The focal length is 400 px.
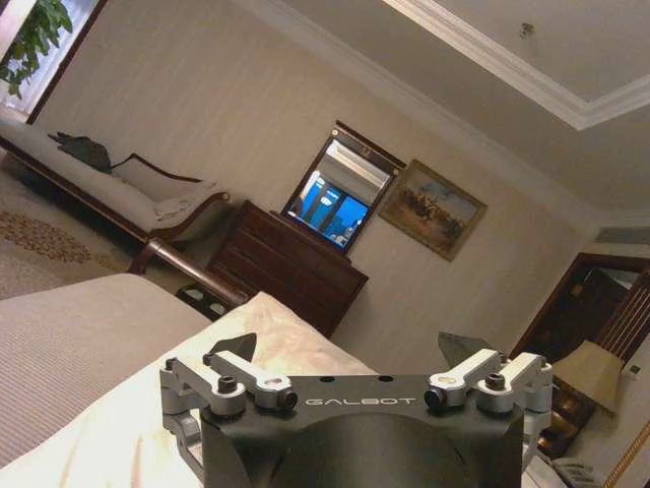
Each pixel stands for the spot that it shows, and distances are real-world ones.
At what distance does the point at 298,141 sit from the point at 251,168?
474 mm

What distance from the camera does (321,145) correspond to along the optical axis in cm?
354.7

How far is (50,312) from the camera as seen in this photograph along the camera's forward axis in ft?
3.401

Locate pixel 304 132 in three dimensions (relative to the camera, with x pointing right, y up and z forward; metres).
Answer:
(-0.210, 1.032, 3.539)

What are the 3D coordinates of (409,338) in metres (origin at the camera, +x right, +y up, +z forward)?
(0.745, -0.803, 3.656)

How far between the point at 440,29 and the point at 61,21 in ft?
13.095

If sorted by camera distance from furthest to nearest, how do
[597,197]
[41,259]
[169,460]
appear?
[597,197] > [41,259] > [169,460]

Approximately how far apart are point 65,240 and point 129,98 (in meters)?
1.565

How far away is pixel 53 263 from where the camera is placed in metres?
2.229

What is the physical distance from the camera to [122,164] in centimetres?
346.9

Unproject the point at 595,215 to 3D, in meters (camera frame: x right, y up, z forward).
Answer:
(2.401, 0.312, 3.580)

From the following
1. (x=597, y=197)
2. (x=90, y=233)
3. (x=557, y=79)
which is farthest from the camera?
(x=597, y=197)

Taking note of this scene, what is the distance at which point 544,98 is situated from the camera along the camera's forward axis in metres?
2.588

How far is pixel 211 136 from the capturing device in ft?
11.586

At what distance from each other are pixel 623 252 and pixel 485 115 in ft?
4.986

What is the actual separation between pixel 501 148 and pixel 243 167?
7.511ft

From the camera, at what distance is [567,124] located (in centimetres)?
264.0

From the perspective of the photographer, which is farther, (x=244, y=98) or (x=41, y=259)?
(x=244, y=98)

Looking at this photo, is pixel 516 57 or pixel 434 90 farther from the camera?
pixel 434 90

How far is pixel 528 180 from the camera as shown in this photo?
3600mm

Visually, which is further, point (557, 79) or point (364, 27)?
point (364, 27)

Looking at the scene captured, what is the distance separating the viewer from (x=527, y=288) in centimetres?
364.3

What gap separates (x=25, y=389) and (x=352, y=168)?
3.056 m
